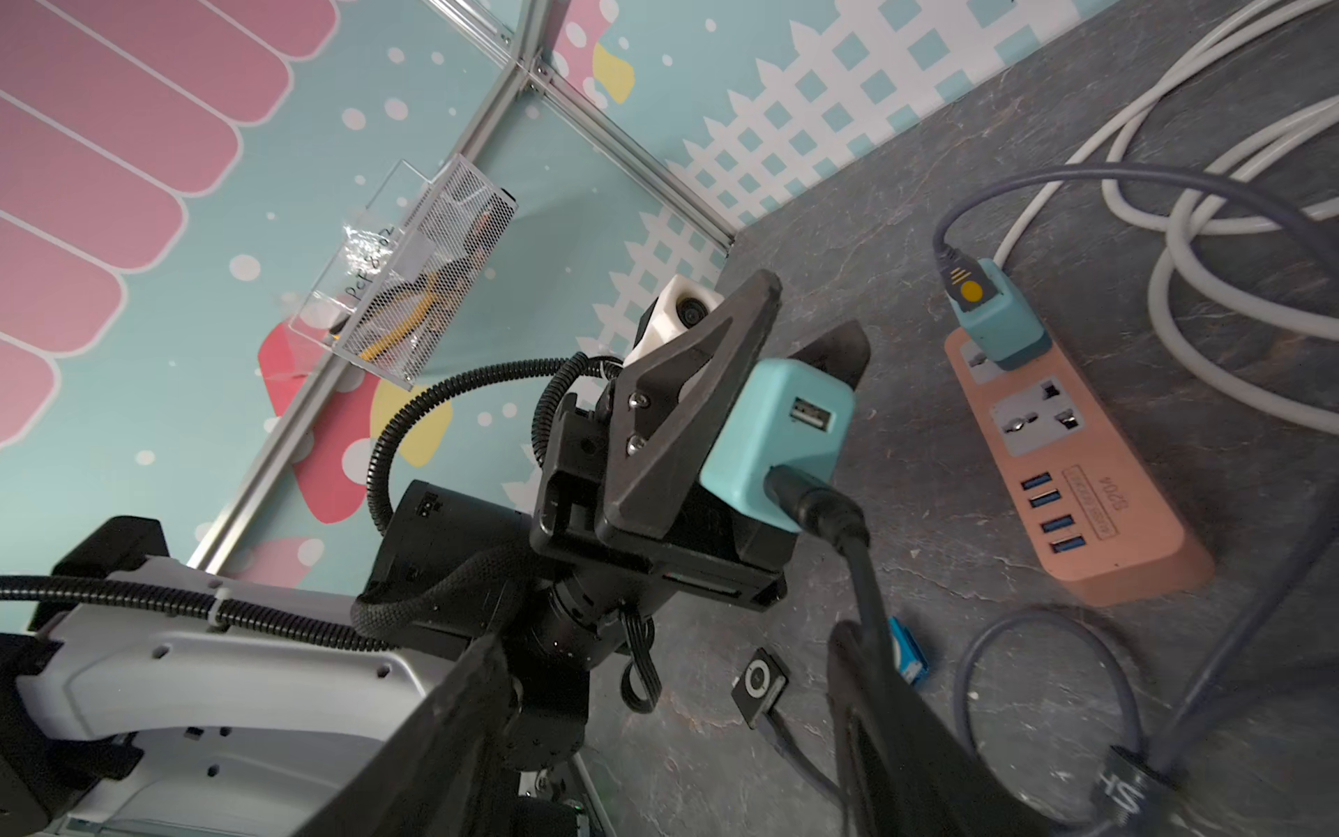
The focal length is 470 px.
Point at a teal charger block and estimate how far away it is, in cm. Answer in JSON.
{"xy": [788, 423], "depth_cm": 12.1}
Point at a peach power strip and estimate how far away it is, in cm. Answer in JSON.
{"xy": [1118, 547], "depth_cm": 19.2}
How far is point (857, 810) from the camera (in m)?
0.084
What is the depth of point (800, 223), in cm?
62.4
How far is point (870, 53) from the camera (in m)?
0.511
